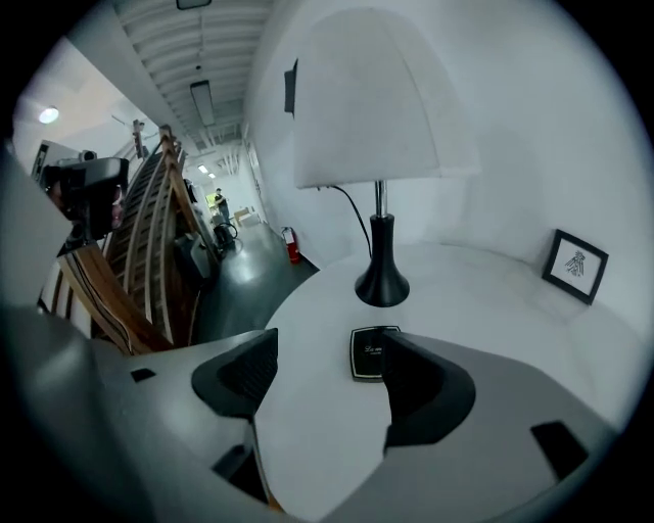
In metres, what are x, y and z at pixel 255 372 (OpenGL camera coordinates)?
(-0.036, -0.059, -0.064)

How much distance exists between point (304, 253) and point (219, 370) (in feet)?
5.838

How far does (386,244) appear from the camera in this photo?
0.220 metres

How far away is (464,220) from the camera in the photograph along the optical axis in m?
0.337

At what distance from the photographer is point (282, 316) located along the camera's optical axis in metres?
0.256

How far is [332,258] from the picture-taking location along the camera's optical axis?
1200mm

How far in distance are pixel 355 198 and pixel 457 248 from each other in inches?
19.89

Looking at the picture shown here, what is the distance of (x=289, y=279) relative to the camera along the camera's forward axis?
1.663 m

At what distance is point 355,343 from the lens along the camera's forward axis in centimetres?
19.2

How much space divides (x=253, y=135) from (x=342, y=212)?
7.279ft

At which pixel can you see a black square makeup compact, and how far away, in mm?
[375, 352], 175 mm

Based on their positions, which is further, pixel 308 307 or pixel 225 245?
pixel 225 245

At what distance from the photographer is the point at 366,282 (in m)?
0.259

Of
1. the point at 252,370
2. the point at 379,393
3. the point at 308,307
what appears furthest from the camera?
the point at 308,307

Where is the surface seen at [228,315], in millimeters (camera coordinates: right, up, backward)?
(-961, -572, -1309)

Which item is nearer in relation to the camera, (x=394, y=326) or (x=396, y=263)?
(x=394, y=326)

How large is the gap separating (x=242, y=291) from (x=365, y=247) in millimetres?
1468

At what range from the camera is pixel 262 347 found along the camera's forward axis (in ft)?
0.235
